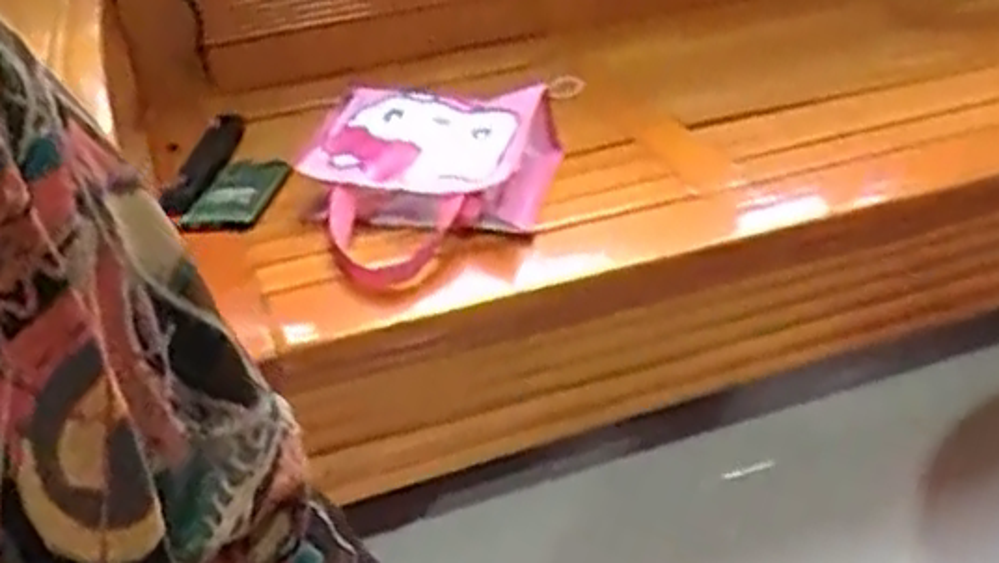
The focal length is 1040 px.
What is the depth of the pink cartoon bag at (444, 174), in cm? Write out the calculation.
Opposite edges: (295, 165), (559, 163)
Physical size ≈ 26.9 cm
Apparent size = sqrt((559 - 295)^2 + (165 - 163)^2) = 264 px
Depth = focal length * physical size / apparent size = 1040 * 26.9 / 264 = 106.0 cm
